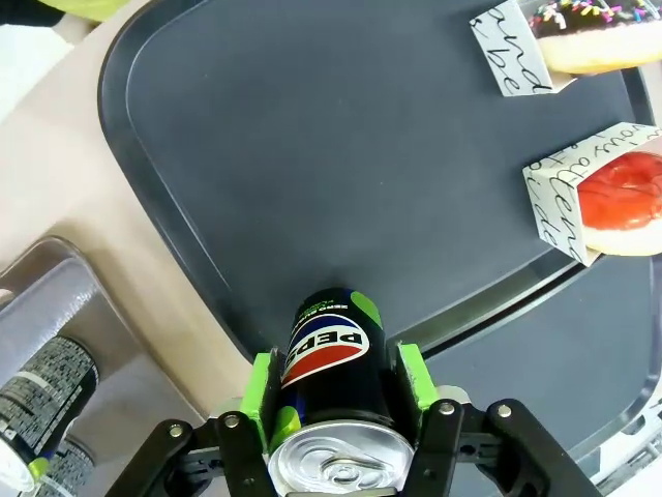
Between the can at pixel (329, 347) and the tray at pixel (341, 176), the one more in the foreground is the can.
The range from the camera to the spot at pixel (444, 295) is 0.234 m.
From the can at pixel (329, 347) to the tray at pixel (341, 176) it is 0.095 m.
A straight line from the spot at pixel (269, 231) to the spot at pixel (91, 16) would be 0.179 m long.
